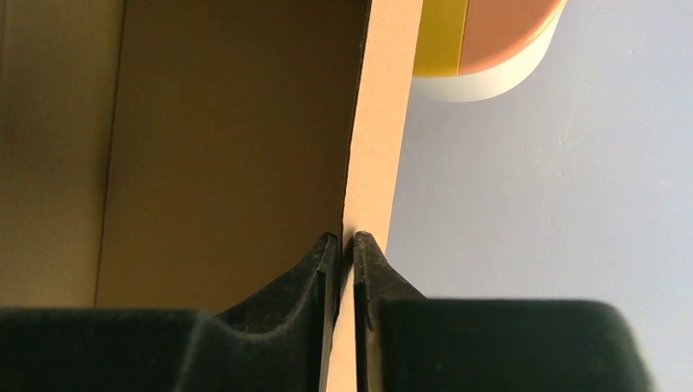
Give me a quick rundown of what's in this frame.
Two dark gripper fingers meet at a long, thin tan edge that looks like part of a cardboard box. Brown box-like surfaces fill the left side, and a plain grey surface is on the right. A rounded item with yellow and orange-pink sections and a pale rim is partly visible at the top.
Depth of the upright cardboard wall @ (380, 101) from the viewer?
15.5 centimeters.
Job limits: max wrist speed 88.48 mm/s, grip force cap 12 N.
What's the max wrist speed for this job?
88.48 mm/s
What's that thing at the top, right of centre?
Rounded yellow and orange-pink item with a pale rim
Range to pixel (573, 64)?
50.1 centimeters.
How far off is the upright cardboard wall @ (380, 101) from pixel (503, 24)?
22.9 centimeters.
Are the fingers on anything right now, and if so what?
They look to be pinching or touching the thin tan edge of a cardboard-like wall.
